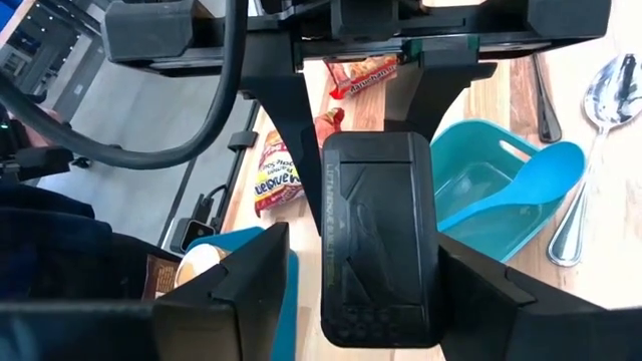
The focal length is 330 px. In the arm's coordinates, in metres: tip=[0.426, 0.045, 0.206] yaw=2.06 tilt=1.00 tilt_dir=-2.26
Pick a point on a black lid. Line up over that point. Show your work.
Black lid: at (379, 231)
Spot straight below the gripper: (466, 318)
Error right in the image ≈ 0.017 m, after correcting for the viewing angle (in raw pixels, the point is left of the landing spot)
Error up in the image ≈ -0.008 m, after correcting for the viewing angle (in raw pixels, the point is above the landing spot)
Image right, in the arm's axes = (cos(yaw), sin(yaw)) = (cos(2.06), sin(2.06)) = (-0.470, 0.883)
Image up, in the arm's axes = (-sin(yaw), cos(yaw)) = (-0.883, -0.470)
Move = error right × image right + error up × image up = 0.017 × (-0.470, 0.883) + (-0.008) × (-0.883, -0.470) = (-0.001, 0.019) m
Target = tip + move = (0.426, 0.045) + (-0.001, 0.019) = (0.425, 0.064) m
Length of the move = √((-0.001)² + 0.019²) = 0.019 m
Lined up before moving (within 0.02 m)? 0.019 < 0.02, so yes
